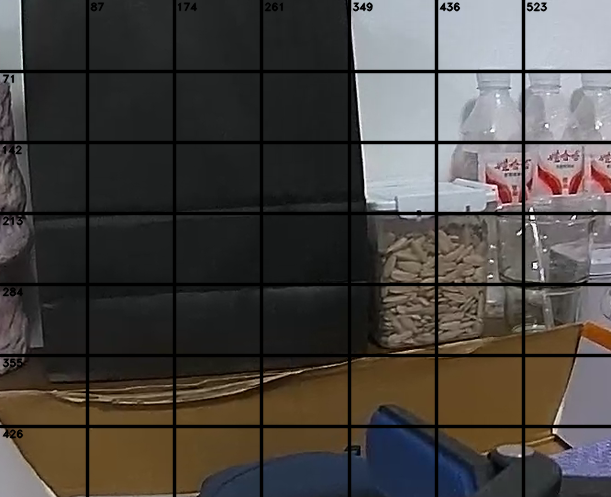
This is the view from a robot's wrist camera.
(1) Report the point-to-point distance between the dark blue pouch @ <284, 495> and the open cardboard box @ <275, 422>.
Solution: 12.5 centimetres
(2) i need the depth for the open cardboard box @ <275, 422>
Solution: 33.8 centimetres
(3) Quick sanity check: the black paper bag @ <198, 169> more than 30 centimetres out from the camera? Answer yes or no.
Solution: Yes
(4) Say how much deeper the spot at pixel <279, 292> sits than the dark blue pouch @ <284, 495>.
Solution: 31.9 centimetres
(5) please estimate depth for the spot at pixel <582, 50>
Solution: 67.4 centimetres
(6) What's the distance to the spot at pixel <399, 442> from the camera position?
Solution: 13.2 centimetres
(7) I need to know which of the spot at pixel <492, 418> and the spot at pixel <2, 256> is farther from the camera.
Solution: The spot at pixel <2, 256>
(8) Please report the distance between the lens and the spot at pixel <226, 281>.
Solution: 52.8 centimetres
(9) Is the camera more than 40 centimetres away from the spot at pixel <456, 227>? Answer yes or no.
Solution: Yes
